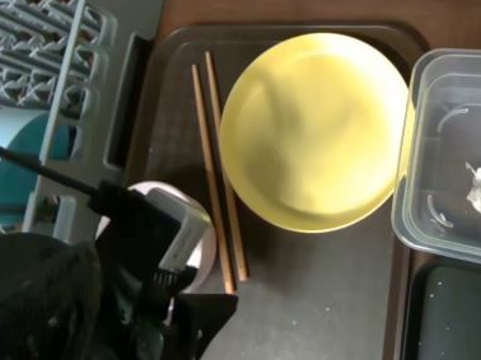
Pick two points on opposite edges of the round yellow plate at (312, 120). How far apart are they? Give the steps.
True size ~ 18.8 cm
Edge pixels: (295, 229), (327, 33)
Size in the image = sqrt((327 - 295)**2 + (229 - 33)**2) = 199 px
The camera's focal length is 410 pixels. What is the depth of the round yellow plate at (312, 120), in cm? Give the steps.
Depth = focal length * true size / size in the image = 410 * 18.8 / 199 = 38.7 cm
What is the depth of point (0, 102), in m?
0.523
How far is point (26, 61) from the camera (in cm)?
50.3
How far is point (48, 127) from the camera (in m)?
0.371
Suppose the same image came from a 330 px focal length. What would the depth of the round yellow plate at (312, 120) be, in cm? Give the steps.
Depth = focal length * true size / size in the image = 330 * 18.8 / 199 = 31.2 cm
